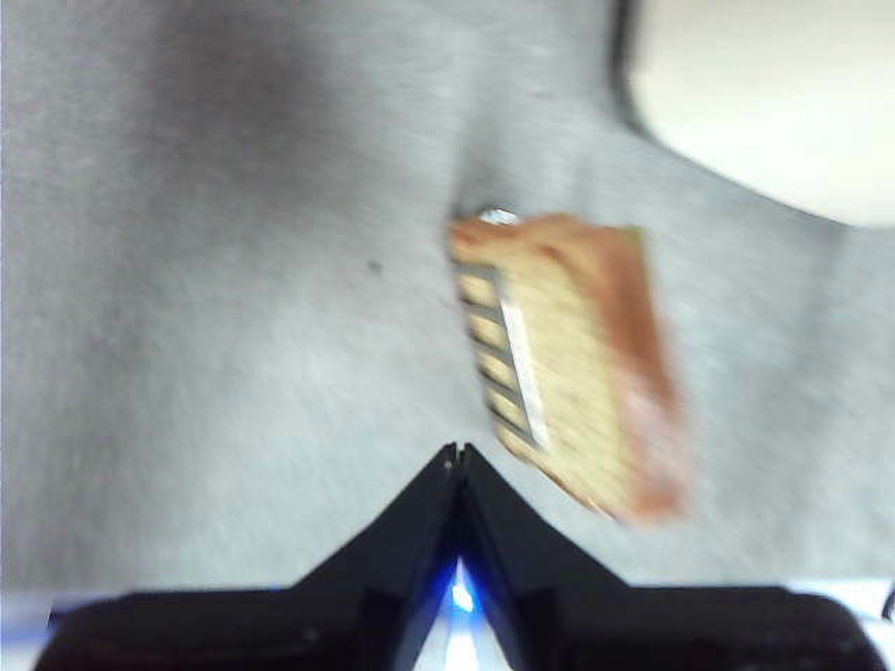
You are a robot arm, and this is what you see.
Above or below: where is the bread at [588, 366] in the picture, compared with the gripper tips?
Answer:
above
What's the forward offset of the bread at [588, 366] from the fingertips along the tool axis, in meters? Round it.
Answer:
0.08
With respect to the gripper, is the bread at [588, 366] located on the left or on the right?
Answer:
right
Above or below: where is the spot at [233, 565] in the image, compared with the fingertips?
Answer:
below
